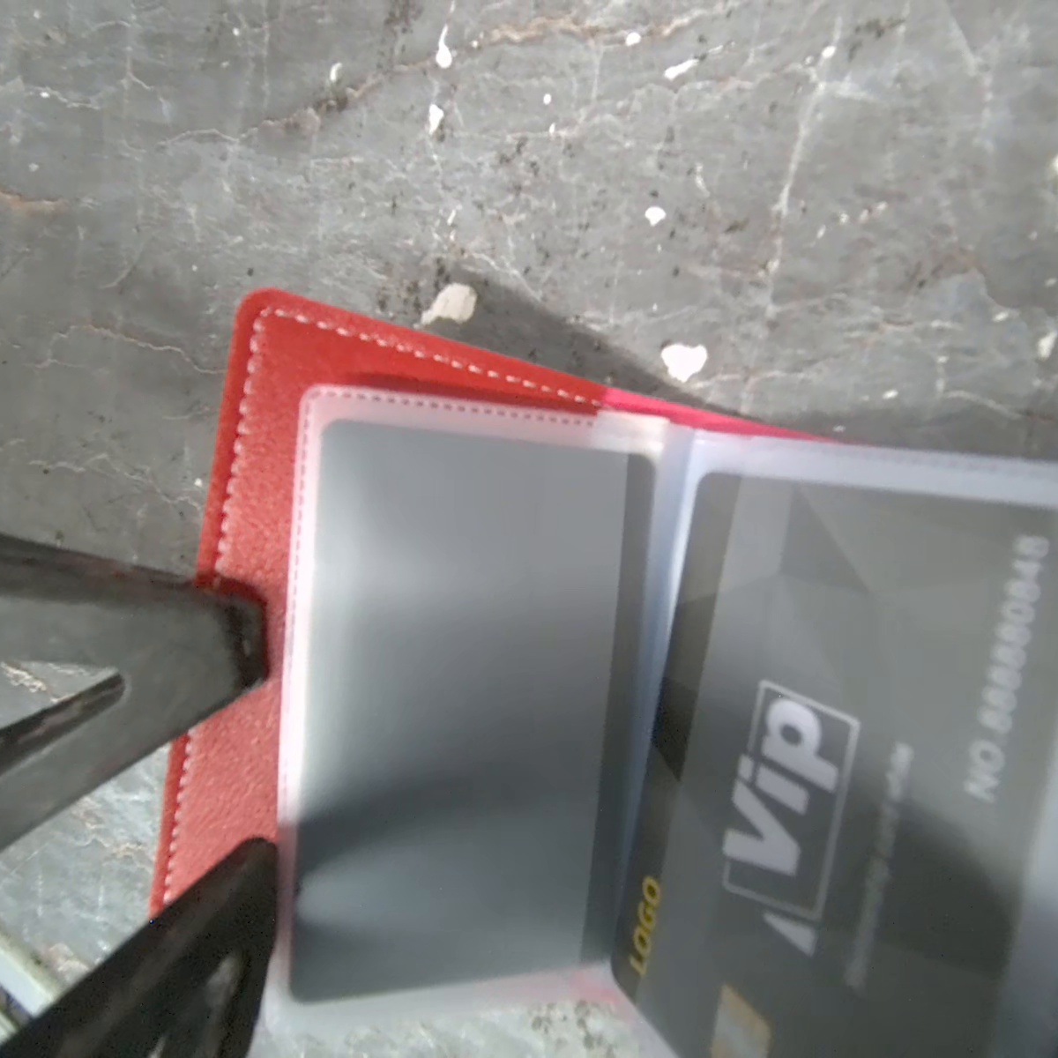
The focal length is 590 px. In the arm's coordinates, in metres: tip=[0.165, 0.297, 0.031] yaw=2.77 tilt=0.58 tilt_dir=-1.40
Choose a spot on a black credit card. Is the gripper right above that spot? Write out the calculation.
Black credit card: at (822, 762)
Spot straight below the gripper: (578, 855)
Error right in the image ≈ 0.037 m
Error up in the image ≈ 0.022 m
Image right, in the arm's axes = (cos(yaw), sin(yaw)) = (cos(2.77), sin(2.77)) = (-0.932, 0.363)
Image up, in the arm's axes = (-sin(yaw), cos(yaw)) = (-0.363, -0.932)
Move = error right · image right + error up · image up = 0.037 · (-0.932, 0.363) + 0.022 · (-0.363, -0.932) = (-0.042, -0.007) m
New position = tip + move = (0.165, 0.297) + (-0.042, -0.007) = (0.123, 0.290) m
Distance to move = √((-0.042)² + (-0.007)²) = 0.043 m
Lined up (within 0.02 m)? 0.043 ≥ 0.02, so no
